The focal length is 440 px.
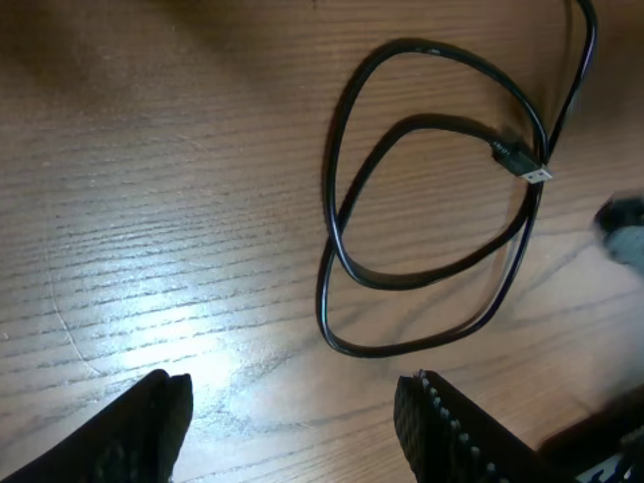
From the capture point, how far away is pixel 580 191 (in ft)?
0.94

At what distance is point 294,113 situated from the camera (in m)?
0.18

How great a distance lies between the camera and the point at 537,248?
0.938ft

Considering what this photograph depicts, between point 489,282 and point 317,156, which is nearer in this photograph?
point 317,156

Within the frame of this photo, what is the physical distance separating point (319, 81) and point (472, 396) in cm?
24.2

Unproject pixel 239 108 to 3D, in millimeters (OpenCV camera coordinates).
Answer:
(-33, -52, 169)

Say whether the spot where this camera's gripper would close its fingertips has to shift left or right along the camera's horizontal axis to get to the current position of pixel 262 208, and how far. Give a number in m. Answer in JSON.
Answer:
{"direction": "left", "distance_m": 0.019}

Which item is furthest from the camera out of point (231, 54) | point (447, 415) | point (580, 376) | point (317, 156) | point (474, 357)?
point (580, 376)

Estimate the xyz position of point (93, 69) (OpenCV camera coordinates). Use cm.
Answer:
(-7.8, -5.9, 14.2)

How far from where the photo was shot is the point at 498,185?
0.820ft

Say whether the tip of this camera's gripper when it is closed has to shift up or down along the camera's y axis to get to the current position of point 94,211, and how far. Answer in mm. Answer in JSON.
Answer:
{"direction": "up", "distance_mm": 45}

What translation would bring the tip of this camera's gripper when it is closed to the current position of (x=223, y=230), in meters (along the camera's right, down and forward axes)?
(-0.035, -0.039, 0.089)

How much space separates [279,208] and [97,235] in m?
0.07

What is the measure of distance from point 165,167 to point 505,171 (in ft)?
0.60

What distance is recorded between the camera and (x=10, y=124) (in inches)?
5.38

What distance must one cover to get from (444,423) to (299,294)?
14.0 cm

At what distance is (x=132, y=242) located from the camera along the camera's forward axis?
16.8cm

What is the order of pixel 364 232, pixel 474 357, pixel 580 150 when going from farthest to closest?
1. pixel 474 357
2. pixel 580 150
3. pixel 364 232

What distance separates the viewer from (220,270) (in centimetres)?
19.0

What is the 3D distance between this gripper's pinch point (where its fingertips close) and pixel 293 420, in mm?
161

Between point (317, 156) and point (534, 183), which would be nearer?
point (317, 156)

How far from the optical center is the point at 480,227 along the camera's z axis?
0.838ft

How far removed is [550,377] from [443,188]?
0.21 meters

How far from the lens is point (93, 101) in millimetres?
146

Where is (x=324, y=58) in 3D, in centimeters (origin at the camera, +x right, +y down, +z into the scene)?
(0.1, -7.5, 17.8)

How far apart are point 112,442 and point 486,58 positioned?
22.4 centimetres

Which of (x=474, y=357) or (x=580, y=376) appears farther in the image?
(x=580, y=376)
